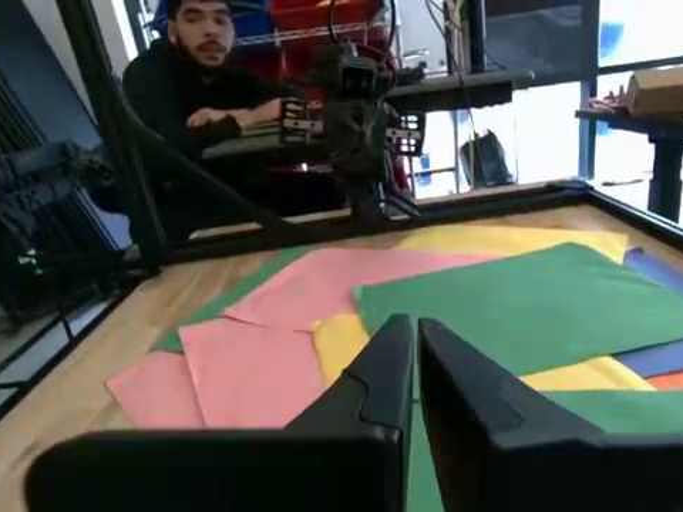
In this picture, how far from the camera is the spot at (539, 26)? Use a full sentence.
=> In this image, the depth of the spot at (539, 26) is roughly 332.0 cm.
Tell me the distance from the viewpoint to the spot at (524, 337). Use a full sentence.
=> The spot at (524, 337) appears at a camera distance of 40.9 cm.
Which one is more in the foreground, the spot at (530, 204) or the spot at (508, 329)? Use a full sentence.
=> Comparing the spot at (530, 204) with the spot at (508, 329), the nearer to the camera is the spot at (508, 329).
